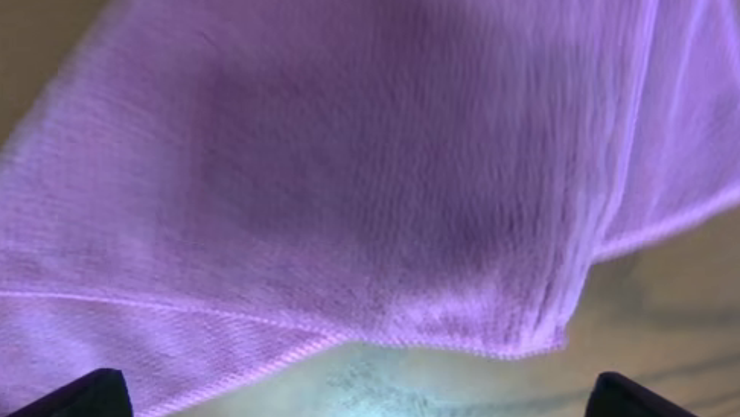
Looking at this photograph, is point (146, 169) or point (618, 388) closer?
point (618, 388)

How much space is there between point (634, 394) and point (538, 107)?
108 mm

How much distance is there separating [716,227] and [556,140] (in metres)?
0.063

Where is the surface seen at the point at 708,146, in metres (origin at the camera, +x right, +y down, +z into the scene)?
(0.115, -0.021, 0.170)

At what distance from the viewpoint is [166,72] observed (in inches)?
6.38

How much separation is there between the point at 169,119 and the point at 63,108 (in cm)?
3.6

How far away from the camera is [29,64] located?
6.30 inches

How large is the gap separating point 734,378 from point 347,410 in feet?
0.444

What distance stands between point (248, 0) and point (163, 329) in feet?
0.373

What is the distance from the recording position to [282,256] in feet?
0.544

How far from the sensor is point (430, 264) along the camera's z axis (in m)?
0.167

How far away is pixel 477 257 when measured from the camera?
0.166 m

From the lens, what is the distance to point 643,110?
0.555 feet

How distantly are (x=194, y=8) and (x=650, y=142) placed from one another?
0.521 ft

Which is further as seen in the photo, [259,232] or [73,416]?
[259,232]

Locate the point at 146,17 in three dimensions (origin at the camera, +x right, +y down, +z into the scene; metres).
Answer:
(-0.073, -0.063, 0.161)

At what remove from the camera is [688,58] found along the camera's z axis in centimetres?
16.9

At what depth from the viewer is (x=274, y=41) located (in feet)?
0.537

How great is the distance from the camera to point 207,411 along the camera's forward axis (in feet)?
0.546

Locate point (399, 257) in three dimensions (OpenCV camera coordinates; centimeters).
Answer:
(1.0, 1.7, 16.7)

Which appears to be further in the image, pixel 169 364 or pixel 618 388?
pixel 169 364
